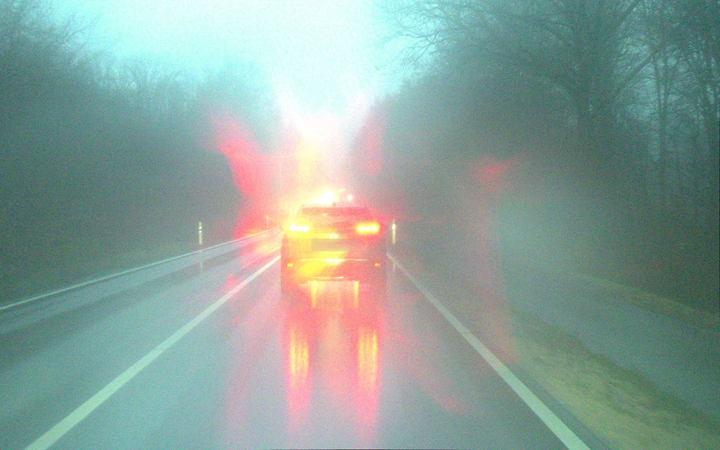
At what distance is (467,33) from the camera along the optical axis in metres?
41.5

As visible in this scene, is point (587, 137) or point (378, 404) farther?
point (587, 137)

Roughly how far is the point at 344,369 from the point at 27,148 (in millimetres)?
25305

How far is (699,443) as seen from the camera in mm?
8521

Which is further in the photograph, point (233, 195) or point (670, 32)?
point (670, 32)

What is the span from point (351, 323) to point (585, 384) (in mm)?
9196

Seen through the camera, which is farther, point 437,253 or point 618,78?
point 618,78

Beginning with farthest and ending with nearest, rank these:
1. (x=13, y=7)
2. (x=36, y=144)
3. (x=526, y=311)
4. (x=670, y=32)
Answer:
(x=36, y=144)
(x=13, y=7)
(x=670, y=32)
(x=526, y=311)

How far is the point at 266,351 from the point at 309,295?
1.09 meters

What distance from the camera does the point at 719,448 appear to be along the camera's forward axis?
845 cm

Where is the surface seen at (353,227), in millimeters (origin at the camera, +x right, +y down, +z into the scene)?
(-71, 102, 19994)

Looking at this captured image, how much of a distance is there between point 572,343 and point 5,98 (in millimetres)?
35306

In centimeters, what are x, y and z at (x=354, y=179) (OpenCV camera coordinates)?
(-5, -63, 2003)

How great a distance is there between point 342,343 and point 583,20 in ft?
87.1

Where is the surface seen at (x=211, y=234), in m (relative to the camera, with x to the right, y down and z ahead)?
(-6.20, 0.58, 54.39)

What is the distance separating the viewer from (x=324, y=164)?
2006 centimetres

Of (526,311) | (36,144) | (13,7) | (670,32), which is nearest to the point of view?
(526,311)

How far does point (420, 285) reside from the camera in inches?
788

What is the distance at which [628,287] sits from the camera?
88.2 ft

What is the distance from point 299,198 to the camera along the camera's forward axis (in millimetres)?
20056

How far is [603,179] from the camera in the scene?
4401 centimetres

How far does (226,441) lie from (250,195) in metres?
12.0

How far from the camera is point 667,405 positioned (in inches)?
396
